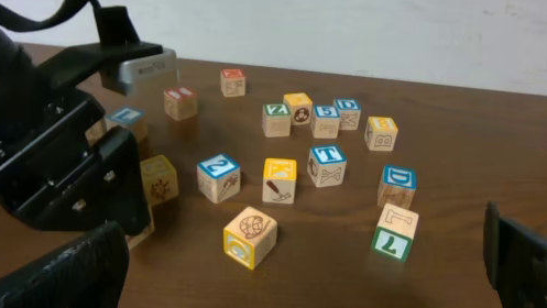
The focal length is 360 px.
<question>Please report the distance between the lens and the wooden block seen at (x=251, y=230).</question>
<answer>~27.0 centimetres.</answer>
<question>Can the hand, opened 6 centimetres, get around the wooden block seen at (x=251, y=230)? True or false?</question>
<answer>True.</answer>
